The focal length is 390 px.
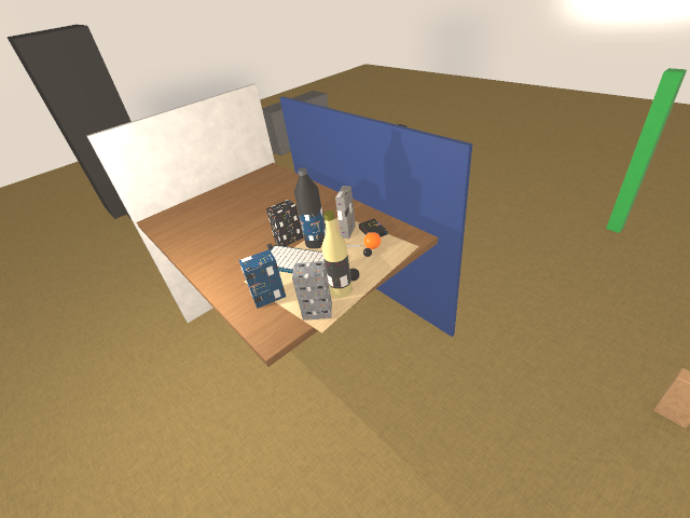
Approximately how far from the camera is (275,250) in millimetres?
1486

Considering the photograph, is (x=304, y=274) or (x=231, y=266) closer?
(x=304, y=274)

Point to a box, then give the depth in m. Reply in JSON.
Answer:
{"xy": [263, 277], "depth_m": 1.215}

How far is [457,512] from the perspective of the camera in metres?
1.355

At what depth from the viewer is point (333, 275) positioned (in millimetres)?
1209

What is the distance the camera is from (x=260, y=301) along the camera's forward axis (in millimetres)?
1259

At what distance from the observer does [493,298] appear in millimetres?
2124

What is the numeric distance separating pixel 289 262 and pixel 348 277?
0.283m

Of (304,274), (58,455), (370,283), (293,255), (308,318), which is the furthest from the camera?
(58,455)

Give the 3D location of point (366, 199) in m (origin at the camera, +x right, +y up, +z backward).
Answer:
(0.105, 0.298, -1.930)

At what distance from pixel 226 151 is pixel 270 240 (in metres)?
0.685

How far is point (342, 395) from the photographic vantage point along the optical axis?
1762 millimetres

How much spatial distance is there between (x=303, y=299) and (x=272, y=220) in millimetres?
446

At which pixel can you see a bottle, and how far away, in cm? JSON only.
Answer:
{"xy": [309, 210], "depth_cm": 138.8}

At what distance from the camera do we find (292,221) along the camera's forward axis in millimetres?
1491

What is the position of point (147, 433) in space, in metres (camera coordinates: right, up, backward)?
(-0.882, -0.776, -1.724)

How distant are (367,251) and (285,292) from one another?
33.0 cm

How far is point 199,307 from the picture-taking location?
7.386 ft

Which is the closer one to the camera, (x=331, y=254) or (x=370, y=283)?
(x=331, y=254)
